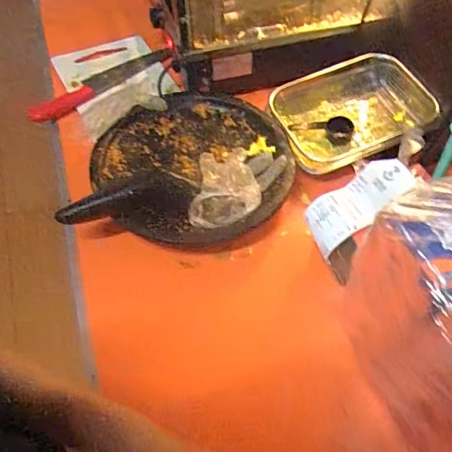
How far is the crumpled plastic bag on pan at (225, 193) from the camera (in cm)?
78.7
